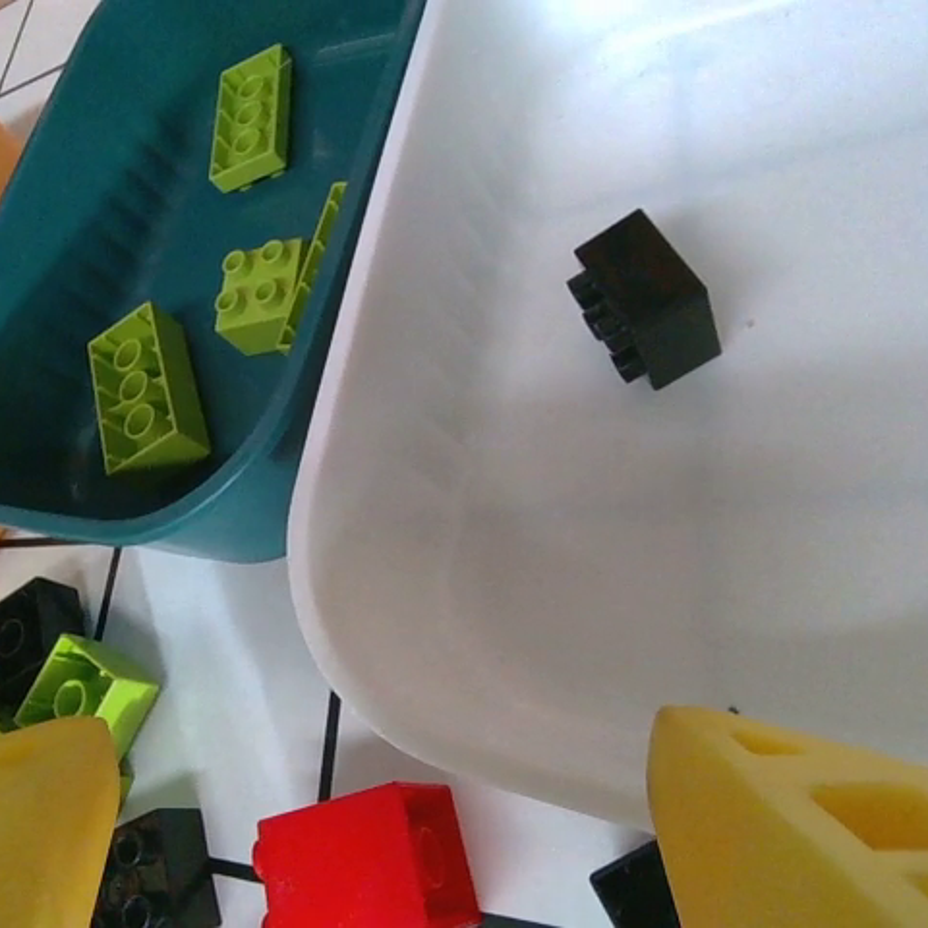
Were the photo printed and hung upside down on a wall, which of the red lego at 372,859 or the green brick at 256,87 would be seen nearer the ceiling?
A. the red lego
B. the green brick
A. the red lego
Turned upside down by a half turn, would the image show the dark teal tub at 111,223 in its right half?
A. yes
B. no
A. yes
